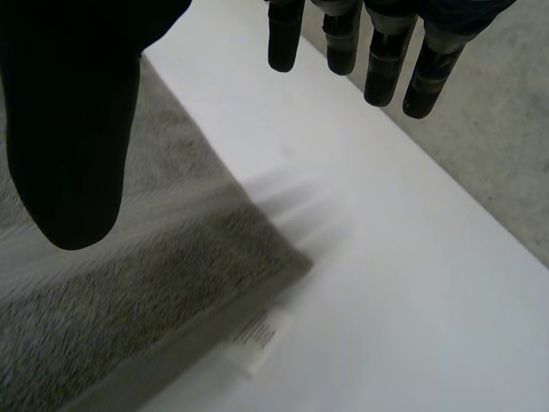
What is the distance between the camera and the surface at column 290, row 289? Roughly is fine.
24cm
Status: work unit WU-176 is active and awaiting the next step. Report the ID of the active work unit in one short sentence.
The active work unit is WU-176.
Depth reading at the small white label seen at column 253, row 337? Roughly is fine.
20cm
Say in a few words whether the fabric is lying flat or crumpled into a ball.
Lying flat
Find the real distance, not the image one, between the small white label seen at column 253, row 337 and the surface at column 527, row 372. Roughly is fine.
30cm
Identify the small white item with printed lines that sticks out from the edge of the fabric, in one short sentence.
It is a fabric tag or label.
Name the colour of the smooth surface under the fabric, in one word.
White
